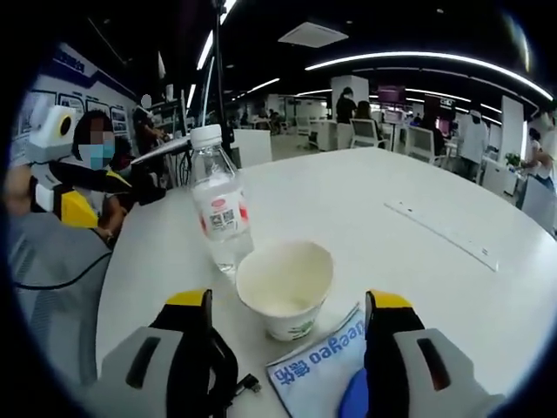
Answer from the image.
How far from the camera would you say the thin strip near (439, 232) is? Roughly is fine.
255 mm

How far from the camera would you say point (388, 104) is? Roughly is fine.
2614 mm

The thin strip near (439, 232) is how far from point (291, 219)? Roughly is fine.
291 mm

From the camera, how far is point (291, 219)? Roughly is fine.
328 mm

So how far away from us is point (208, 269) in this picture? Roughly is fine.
228 mm

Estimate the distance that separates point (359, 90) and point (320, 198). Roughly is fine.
5918 mm

